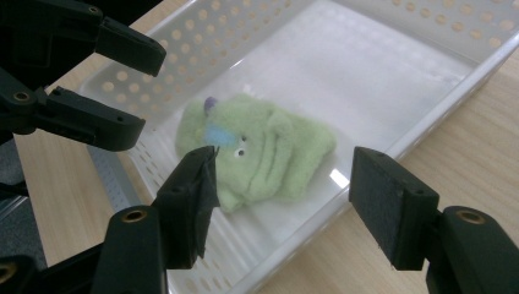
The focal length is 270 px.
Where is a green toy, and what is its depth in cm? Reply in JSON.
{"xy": [274, 143], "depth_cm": 18.4}
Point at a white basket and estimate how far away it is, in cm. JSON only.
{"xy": [372, 65], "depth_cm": 24.3}
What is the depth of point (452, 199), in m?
0.182
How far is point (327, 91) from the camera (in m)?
0.246
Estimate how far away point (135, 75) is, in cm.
23.6
